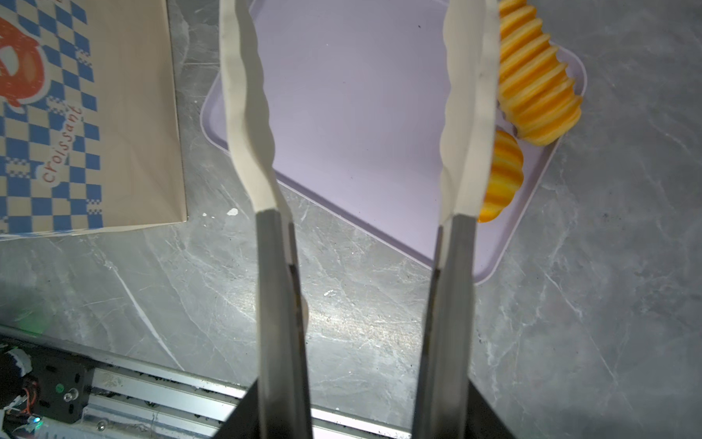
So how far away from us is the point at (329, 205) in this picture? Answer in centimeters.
31.0 centimeters
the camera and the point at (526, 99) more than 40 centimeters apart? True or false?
False
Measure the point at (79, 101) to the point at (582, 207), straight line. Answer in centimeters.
48.7 centimeters
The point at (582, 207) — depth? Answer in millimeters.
285 millimeters
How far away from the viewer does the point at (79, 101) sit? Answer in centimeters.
21.5 centimeters
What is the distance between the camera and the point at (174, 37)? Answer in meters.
0.328 meters
